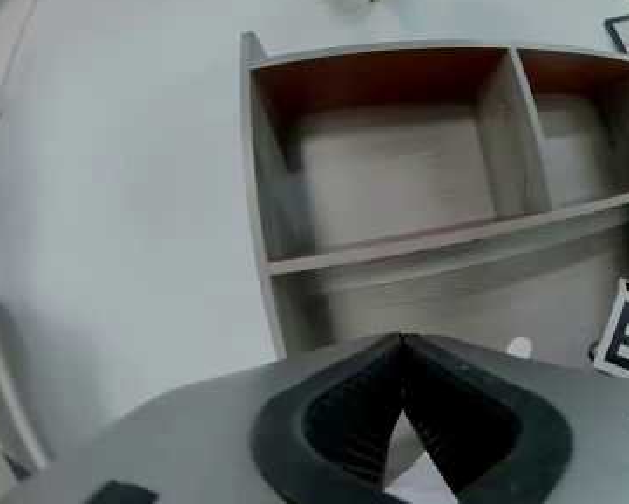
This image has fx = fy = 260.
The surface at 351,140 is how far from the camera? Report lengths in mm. ~379 mm
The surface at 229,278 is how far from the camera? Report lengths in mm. ~431 mm
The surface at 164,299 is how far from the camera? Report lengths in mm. ~457 mm
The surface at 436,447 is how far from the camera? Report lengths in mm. ~86 mm
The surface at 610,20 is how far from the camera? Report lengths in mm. ~209 mm
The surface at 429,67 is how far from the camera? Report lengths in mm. ~256 mm
